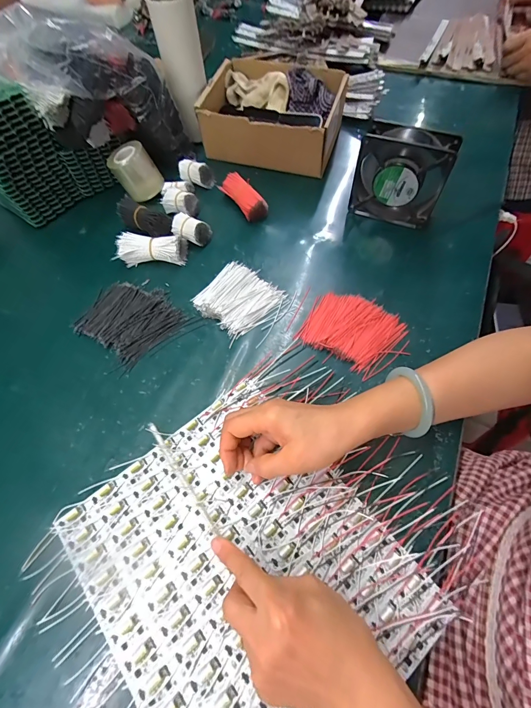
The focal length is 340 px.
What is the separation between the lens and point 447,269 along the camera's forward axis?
47.4 cm

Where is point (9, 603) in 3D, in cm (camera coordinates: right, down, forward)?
(-22.7, 22.2, 29.8)

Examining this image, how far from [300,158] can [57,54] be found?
1.108ft

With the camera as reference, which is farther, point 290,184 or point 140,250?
point 290,184

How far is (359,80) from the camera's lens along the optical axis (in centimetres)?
62.2

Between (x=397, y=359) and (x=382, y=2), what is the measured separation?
985mm

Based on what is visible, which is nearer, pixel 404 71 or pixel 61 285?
pixel 61 285

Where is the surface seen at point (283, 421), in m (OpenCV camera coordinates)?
(0.016, 0.059, 0.296)

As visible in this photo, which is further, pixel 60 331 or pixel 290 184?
pixel 290 184

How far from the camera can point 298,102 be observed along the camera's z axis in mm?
565

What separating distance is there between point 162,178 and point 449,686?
0.733 m

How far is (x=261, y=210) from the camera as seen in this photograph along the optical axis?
1.680 feet

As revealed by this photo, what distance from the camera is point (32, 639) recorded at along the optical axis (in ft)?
0.928

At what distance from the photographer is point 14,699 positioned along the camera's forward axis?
0.268 metres

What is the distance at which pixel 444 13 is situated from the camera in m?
0.916

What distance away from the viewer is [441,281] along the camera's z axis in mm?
462

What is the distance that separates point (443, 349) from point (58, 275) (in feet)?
1.743

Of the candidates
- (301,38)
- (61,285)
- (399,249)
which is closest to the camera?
(61,285)

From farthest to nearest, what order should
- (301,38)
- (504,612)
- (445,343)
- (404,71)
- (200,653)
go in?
(404,71) → (301,38) → (445,343) → (504,612) → (200,653)

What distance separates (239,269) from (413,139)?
0.886 feet

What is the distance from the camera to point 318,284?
1.547 ft

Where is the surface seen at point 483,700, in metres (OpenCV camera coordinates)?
(0.198, 0.314, 0.304)

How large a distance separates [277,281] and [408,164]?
225 millimetres
